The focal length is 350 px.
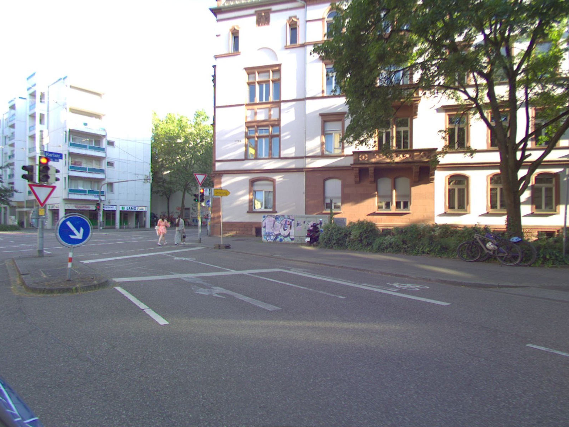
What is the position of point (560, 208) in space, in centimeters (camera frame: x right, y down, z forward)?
(1627, -28, 2098)

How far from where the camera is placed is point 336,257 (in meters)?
14.2

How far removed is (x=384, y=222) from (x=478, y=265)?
39.9ft

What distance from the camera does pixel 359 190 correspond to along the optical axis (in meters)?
23.9

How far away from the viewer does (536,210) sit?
2142cm

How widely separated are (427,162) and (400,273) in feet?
45.4

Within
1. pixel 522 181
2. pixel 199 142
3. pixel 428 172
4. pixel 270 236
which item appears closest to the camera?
pixel 522 181

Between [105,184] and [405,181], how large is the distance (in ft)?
128

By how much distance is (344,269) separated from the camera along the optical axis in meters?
11.4

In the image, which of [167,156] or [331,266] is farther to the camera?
[167,156]

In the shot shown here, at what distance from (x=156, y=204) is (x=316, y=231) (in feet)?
189

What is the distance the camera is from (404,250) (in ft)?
46.9

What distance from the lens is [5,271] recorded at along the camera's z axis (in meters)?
9.21

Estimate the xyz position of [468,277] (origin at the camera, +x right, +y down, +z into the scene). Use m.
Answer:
(4.92, 1.64, 9.47)

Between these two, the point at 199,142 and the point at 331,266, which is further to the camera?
the point at 199,142

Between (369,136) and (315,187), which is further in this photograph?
(315,187)

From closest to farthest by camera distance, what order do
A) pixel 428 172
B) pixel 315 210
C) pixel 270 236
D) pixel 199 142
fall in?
pixel 270 236 → pixel 428 172 → pixel 315 210 → pixel 199 142

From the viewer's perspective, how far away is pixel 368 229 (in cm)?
1597

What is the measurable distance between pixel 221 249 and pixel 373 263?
333 inches

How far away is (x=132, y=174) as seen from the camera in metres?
50.7

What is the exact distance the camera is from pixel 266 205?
26.5m

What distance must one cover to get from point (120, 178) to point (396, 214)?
40214 millimetres

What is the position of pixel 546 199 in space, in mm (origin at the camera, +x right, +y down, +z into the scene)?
(15858, -854, 21495)
